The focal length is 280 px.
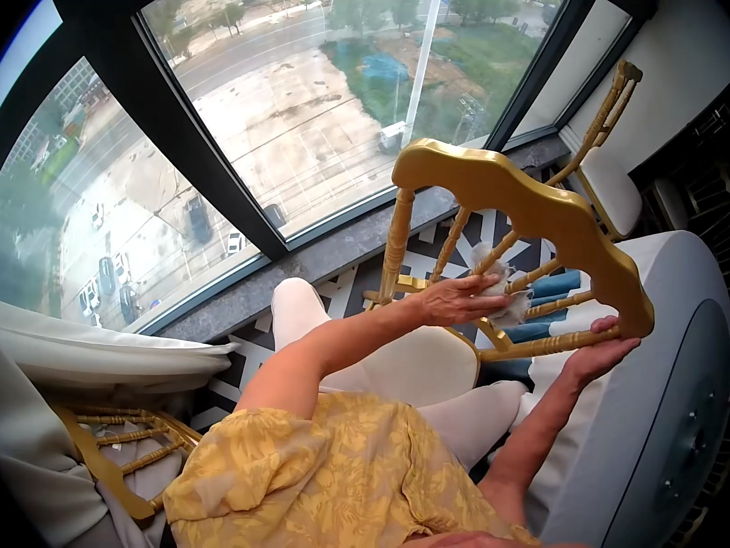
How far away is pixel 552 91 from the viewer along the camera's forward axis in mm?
1128

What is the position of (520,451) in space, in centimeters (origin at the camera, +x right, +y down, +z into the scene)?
(23.4, 27.4, 31.4)

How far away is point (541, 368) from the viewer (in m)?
0.59

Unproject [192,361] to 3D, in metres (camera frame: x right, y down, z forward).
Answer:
(-0.556, 0.281, 0.744)

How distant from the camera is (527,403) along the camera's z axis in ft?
1.89

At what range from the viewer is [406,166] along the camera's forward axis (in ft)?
0.93

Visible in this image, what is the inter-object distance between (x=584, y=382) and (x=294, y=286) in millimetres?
675

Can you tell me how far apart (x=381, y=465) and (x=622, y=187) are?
1.34 m

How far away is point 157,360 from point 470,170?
33.10 inches

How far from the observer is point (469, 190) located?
0.971 feet

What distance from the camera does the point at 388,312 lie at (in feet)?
1.48

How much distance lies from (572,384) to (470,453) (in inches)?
12.42

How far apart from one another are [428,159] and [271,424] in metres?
0.30

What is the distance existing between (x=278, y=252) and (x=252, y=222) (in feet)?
0.83

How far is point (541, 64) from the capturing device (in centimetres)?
56.1

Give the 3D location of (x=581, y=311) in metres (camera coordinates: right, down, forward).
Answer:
(0.630, 0.114, 0.633)

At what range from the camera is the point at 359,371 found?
0.58 m

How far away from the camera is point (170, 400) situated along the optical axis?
2.381ft
